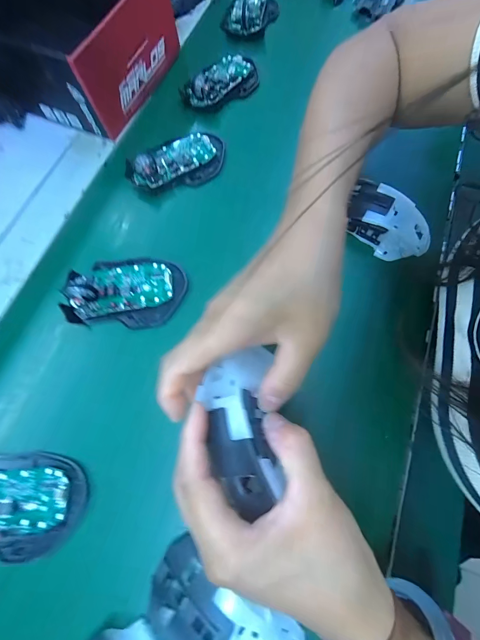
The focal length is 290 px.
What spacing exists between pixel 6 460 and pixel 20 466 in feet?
0.046

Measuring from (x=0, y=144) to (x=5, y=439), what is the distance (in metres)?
0.347

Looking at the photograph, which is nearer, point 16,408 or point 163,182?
point 16,408

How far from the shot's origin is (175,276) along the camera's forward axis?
301 mm

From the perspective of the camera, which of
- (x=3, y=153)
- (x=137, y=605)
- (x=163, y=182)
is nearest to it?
(x=137, y=605)

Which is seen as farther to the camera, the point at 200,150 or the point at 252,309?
the point at 200,150

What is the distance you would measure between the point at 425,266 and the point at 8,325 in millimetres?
430

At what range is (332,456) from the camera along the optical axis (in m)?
0.278

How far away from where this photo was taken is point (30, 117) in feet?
1.252

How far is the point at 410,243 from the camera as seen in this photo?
0.284 m

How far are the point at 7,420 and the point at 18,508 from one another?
0.073 meters

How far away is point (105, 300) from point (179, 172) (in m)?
0.169

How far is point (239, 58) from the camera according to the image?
0.389m

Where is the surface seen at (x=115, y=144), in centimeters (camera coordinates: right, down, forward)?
(-14.9, -21.7, 36.4)

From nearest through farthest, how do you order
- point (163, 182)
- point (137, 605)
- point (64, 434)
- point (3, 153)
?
1. point (137, 605)
2. point (64, 434)
3. point (163, 182)
4. point (3, 153)

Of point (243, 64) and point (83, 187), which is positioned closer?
point (83, 187)

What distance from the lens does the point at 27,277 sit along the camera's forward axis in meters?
0.317

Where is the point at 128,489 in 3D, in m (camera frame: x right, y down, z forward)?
(-0.090, 0.141, 0.253)

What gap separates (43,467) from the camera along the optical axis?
259mm

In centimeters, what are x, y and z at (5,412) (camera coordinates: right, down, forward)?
(-20.6, 8.2, 27.9)

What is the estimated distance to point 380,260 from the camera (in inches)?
11.88

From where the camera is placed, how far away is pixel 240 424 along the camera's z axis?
166 millimetres

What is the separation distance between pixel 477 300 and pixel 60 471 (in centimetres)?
35.1
